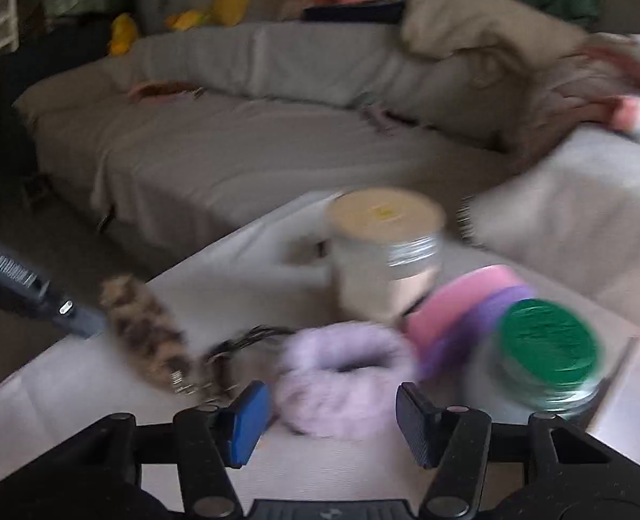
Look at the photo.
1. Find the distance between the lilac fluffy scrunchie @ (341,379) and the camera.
0.204 m
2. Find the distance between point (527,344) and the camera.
0.183 m
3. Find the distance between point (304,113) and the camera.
1.056 m
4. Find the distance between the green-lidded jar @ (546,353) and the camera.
0.177 m
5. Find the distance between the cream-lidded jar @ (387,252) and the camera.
0.231 m
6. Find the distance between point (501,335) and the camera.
0.191 m
